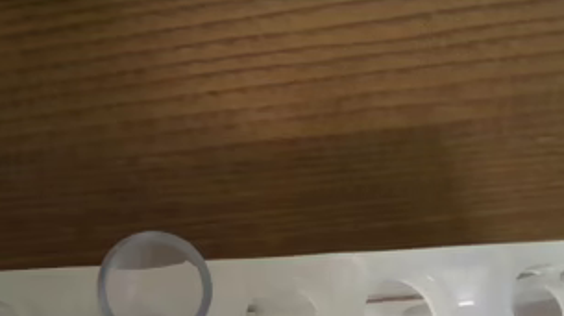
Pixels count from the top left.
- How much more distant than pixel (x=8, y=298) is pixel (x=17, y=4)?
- 11.8 cm
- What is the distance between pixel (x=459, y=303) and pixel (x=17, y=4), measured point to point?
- 19.7 cm
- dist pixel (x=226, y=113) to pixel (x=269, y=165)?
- 2.6 cm
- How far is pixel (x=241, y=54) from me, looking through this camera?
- 24.8 cm
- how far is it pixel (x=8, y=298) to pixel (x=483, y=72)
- 22.2 cm
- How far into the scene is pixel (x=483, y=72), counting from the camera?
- 27.5 cm
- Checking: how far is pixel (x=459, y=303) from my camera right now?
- 13.3 cm
